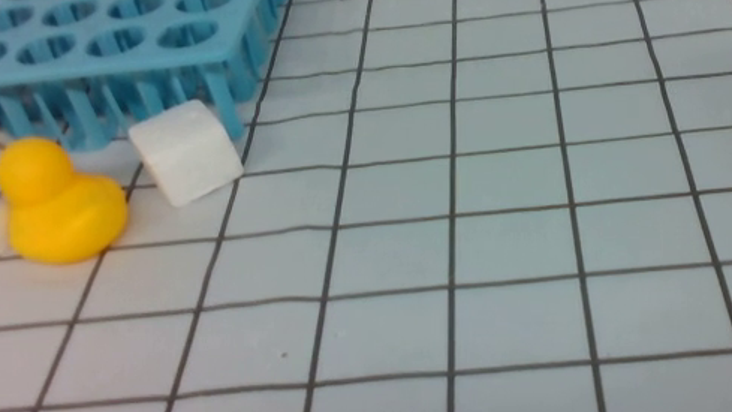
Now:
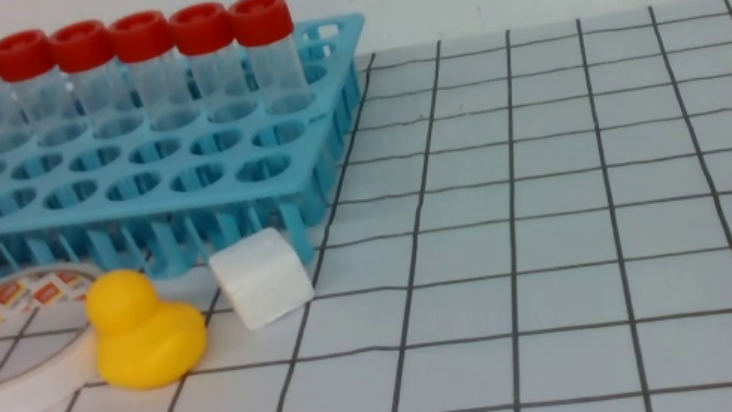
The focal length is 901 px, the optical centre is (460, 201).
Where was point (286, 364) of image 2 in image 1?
[213, 242]
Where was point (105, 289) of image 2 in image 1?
[15, 158]
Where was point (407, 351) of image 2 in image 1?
[340, 231]
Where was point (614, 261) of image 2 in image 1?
[556, 145]
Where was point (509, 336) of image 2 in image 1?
[446, 217]
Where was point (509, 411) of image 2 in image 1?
[444, 292]
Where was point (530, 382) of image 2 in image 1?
[466, 264]
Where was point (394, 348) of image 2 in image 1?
[326, 227]
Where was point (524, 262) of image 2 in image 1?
[464, 144]
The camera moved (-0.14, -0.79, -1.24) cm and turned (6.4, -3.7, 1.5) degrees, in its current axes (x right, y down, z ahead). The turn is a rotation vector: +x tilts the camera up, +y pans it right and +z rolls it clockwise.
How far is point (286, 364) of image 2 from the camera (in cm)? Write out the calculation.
Same point in image 1: (213, 242)
Lens distortion: small
Without the rotation = (213, 242) rotated by (-6.4, 3.7, -1.5) degrees = (275, 348)
Shift in y = 348 − 364 = -16 px
Pixels from centre = 348 − 201 = 147 px
Depth = (focal length × move down − pixels from centre × move ahead) ÷ shift = (901 × (-0.79) − 147 × (-1.24)) ÷ (-16) = (-711.79 − (-182.28)) ÷ (-16) = -529.51 ÷ (-16) = 33.1 cm
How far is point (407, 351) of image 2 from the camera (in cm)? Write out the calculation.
Same point in image 1: (340, 231)
Lens distortion: small
Without the rotation = (340, 231) rotated by (-6.4, 3.7, -1.5) degrees = (400, 334)
Shift in y = 334 − 351 = -17 px
Pixels from centre = 334 − 201 = 133 px
Depth = (focal length × move down − pixels from centre × move ahead) ÷ shift = (901 × (-0.79) − 133 × (-1.24)) ÷ (-17) = (-711.79 − (-164.92)) ÷ (-17) = -546.87 ÷ (-17) = 32.2 cm
